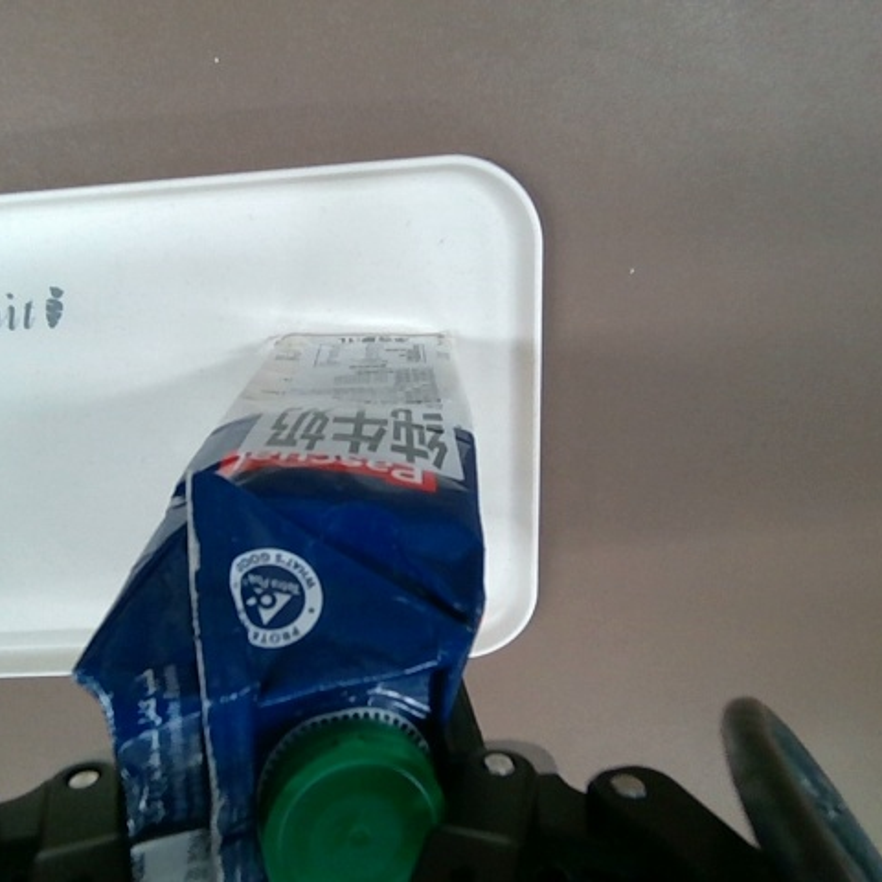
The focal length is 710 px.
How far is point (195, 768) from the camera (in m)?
0.110
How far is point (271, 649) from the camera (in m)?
0.115
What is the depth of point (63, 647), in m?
0.348
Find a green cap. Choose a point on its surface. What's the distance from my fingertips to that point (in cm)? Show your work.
Where the fingertips would meet: at (321, 702), depth ≈ 16.4 cm
Green cap: at (353, 800), depth ≈ 10.8 cm
Forward = object depth − fingertip depth = 10.8 − 16.4 = -5.6 cm
Right of the fingertips ≈ 0.9 cm
Down from the fingertips ≈ -0.6 cm
Total distance = √(forward² + right² + down²) = √((-5.6)² + 0.9² + (-0.6)²) = 5.7 cm
